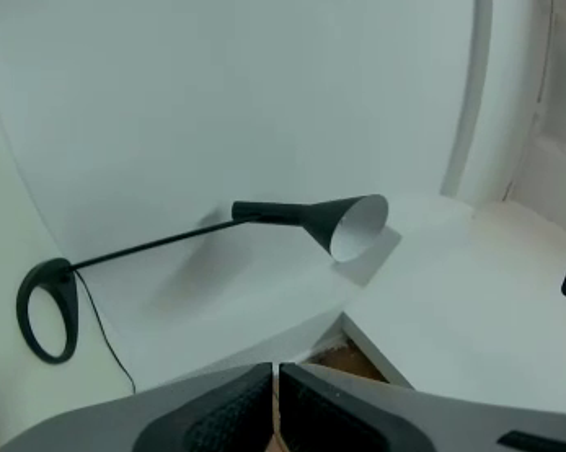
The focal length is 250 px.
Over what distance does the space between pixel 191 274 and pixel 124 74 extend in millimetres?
431

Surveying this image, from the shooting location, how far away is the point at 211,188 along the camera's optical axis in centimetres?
48.2

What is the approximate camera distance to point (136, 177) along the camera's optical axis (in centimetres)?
39.6

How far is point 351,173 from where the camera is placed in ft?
2.15

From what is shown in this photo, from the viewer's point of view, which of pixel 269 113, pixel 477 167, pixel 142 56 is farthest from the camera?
pixel 477 167

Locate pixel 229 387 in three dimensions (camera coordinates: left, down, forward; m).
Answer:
(0.019, 0.059, 0.077)

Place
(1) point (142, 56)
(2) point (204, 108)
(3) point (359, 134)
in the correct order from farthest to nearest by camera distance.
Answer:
(3) point (359, 134)
(2) point (204, 108)
(1) point (142, 56)

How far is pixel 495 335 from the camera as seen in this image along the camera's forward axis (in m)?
0.59

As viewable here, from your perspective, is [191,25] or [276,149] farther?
[276,149]

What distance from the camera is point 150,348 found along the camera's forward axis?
54.7cm

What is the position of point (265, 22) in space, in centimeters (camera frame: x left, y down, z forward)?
(2.9, -36.5, 37.2)

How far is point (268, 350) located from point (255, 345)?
0.06 meters

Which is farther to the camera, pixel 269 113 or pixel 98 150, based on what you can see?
pixel 269 113

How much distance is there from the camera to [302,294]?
0.72m

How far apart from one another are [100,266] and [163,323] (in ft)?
0.78

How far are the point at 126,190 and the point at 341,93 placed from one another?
0.49 meters

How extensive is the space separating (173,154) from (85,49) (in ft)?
0.73

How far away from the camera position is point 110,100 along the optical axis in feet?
1.04

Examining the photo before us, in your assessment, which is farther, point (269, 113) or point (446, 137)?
point (446, 137)

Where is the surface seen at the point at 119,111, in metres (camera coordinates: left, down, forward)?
(0.258, -0.188, 0.333)

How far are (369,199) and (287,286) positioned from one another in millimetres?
431

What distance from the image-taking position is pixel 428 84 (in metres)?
0.64

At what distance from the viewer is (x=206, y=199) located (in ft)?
1.60
